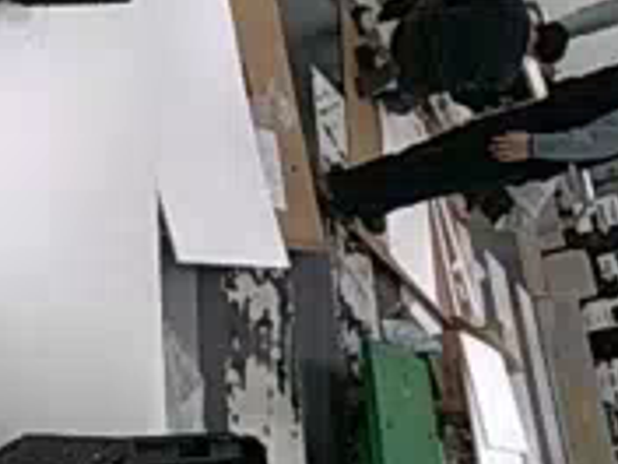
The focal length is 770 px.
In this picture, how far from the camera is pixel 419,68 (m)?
I'd estimate 3.471 m.
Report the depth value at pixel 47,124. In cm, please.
About 59.8 cm from the camera.
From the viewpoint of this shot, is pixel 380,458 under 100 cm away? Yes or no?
No.
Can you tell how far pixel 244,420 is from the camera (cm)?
It's 208.8 cm away.
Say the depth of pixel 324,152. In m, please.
Depth: 3.058 m.
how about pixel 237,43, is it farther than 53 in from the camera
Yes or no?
Yes.
